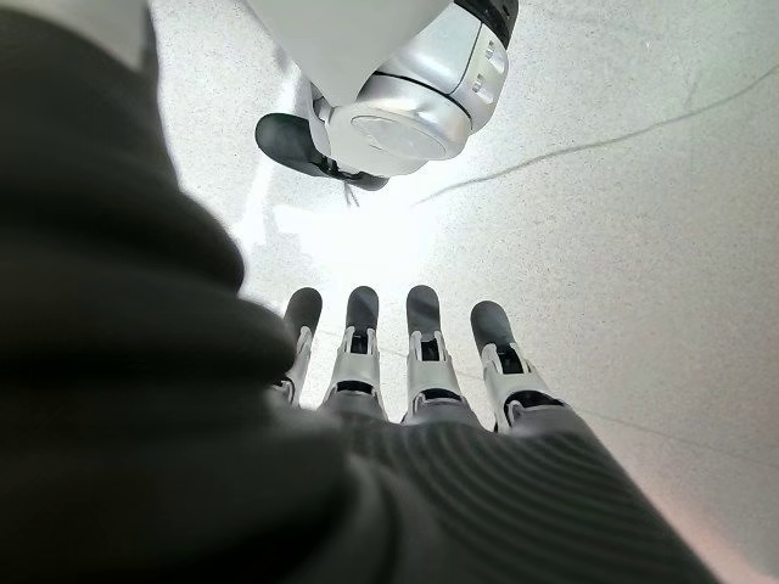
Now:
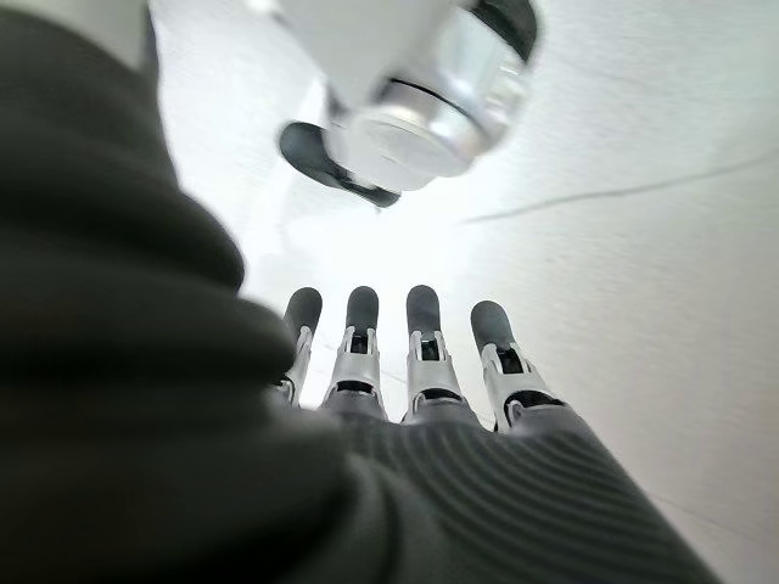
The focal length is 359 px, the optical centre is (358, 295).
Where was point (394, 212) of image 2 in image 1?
[382, 195]
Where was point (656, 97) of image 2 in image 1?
[628, 47]
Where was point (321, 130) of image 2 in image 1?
[301, 121]
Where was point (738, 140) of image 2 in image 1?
[711, 82]
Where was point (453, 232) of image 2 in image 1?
[441, 206]
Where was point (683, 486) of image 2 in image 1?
[677, 417]
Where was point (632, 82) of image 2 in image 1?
[603, 33]
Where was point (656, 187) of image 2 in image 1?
[634, 138]
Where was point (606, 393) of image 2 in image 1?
[599, 341]
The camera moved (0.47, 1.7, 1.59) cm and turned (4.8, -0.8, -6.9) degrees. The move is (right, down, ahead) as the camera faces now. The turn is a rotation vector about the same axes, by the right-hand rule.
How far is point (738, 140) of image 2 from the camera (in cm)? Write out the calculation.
Match in image 1: (711, 82)
Lens distortion: too large to triangulate
Depth by eye ≈ 41.9 cm
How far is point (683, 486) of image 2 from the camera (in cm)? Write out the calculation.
Match in image 1: (677, 417)
Lens distortion: small
Without the rotation = (677, 417) rotated by (-4.8, 0.8, 6.9) degrees = (679, 494)
Disparity in y = 494 - 486 = 8 px, too small to triangulate
Depth by eye ≈ 48.2 cm
